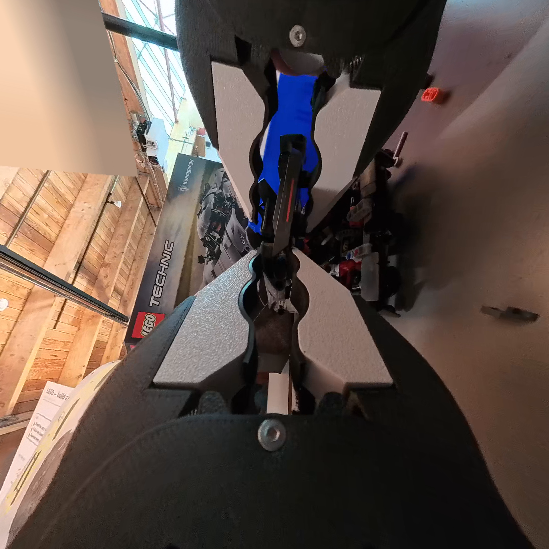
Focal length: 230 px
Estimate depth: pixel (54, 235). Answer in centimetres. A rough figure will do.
305cm
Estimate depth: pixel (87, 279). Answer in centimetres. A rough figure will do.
389cm
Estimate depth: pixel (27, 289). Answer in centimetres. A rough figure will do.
276cm
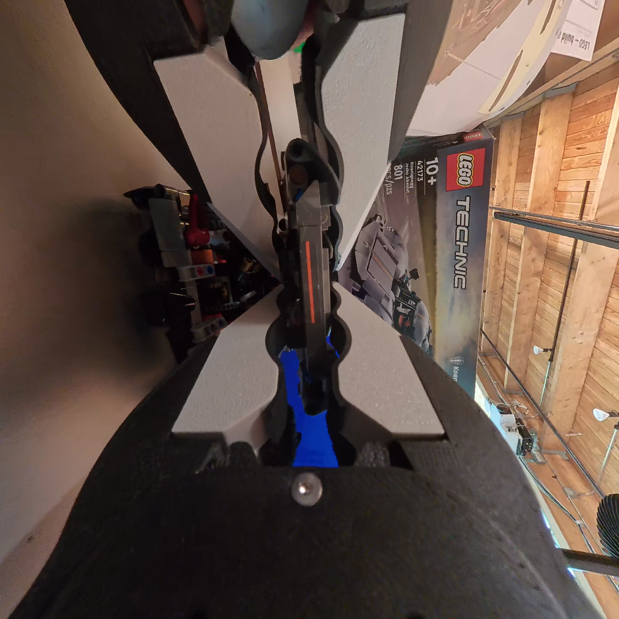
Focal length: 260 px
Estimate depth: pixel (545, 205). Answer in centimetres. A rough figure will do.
361cm
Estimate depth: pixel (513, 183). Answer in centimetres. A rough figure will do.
459cm
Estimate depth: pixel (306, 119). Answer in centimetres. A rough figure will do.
38cm
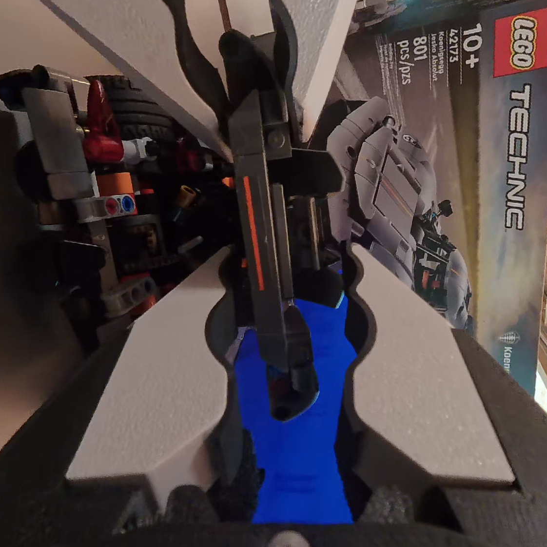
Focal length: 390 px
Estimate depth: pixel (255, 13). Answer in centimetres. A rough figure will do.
43cm
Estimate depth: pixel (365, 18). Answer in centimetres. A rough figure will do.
34cm
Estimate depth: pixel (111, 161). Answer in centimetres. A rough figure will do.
14cm
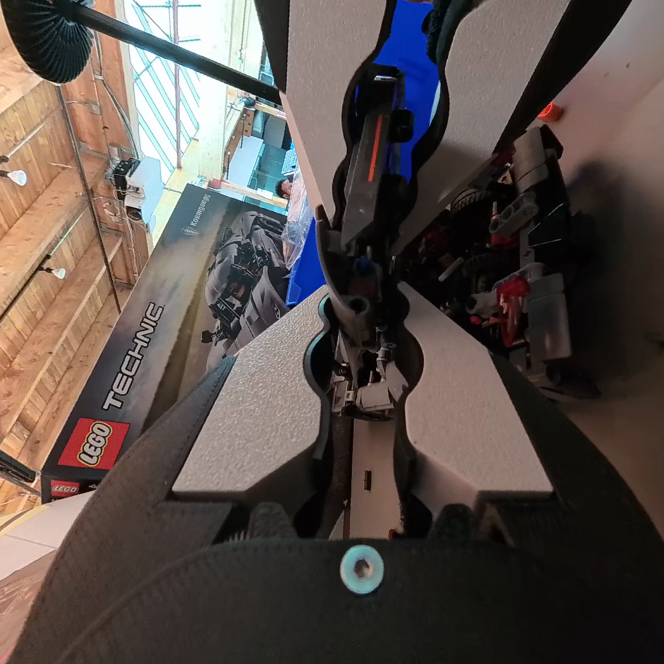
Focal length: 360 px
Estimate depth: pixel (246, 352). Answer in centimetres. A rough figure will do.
10cm
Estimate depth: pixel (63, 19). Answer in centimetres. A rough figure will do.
110cm
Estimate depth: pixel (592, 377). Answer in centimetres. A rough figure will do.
13cm
